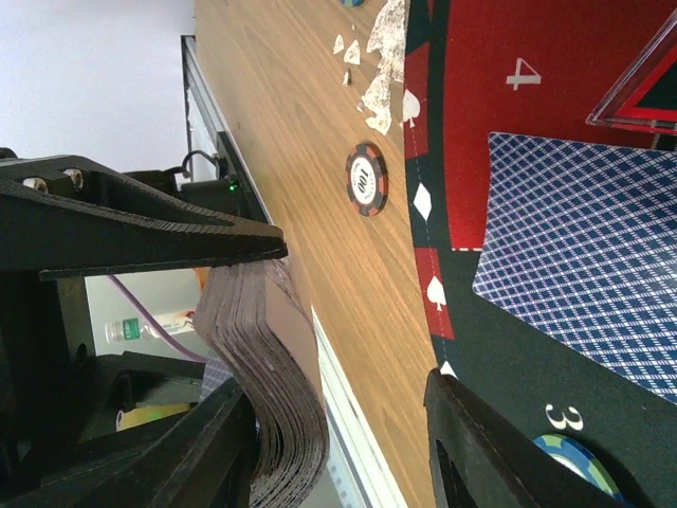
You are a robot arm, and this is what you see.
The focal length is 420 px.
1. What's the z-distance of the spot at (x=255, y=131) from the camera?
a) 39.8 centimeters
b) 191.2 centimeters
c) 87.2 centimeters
a
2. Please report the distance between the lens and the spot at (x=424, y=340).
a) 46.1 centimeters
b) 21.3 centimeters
b
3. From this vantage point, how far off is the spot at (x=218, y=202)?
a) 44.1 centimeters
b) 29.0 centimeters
a
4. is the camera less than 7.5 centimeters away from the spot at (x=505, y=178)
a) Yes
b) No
b
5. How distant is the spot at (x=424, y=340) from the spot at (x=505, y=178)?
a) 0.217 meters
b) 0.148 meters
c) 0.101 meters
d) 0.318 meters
c
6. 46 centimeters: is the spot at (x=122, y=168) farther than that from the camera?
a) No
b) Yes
b
